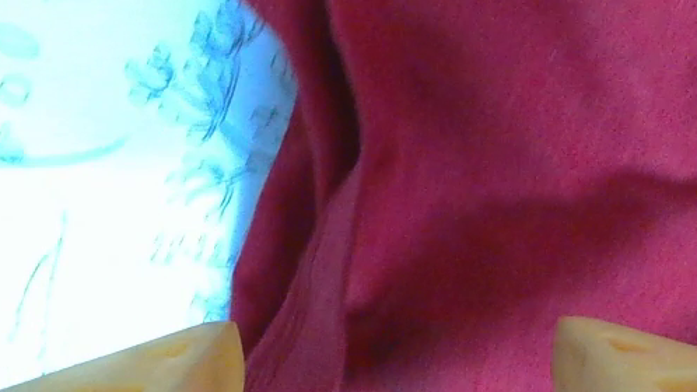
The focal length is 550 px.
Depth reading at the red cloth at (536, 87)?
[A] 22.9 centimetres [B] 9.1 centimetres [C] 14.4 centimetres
C
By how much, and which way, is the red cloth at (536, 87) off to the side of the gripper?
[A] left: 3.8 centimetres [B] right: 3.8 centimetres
B
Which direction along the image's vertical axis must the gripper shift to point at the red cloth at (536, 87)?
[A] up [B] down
A
